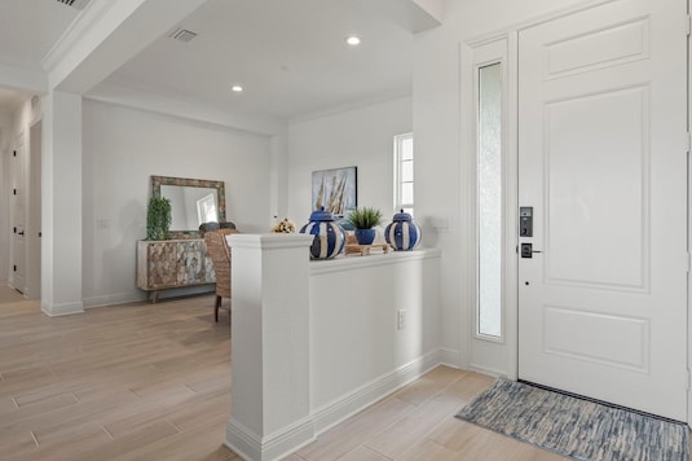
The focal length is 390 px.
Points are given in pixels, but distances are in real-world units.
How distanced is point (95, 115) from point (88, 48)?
75.4 inches

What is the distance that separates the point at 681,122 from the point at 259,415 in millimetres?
2647

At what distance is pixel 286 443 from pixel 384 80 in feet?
14.8

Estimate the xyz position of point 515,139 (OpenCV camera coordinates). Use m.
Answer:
(1.18, -0.63, 2.65)

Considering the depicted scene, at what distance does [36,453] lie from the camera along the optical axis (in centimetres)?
204

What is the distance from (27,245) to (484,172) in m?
6.66

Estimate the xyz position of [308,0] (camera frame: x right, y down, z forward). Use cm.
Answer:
(-30, -192, 328)

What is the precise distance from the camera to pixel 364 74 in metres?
4.97

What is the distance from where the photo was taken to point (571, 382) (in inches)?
96.0

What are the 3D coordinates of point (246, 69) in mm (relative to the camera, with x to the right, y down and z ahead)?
(-1201, -1973, 4882)

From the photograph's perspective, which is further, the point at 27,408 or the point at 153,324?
the point at 153,324

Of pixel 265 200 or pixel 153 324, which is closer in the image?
pixel 153 324

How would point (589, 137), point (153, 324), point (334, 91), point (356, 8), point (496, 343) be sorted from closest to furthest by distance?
1. point (589, 137)
2. point (496, 343)
3. point (356, 8)
4. point (153, 324)
5. point (334, 91)

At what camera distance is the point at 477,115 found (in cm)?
283

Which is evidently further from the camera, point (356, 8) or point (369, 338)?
point (356, 8)

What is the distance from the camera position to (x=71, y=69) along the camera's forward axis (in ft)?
14.0

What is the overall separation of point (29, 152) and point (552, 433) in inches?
291

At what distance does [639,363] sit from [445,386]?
3.79 ft

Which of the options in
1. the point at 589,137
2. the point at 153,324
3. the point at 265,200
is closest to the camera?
the point at 589,137

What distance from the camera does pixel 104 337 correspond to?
4.03m

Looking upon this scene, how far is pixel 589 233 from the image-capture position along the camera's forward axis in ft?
7.73

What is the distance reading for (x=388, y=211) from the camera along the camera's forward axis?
5.87m

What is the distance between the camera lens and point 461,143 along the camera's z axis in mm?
2890
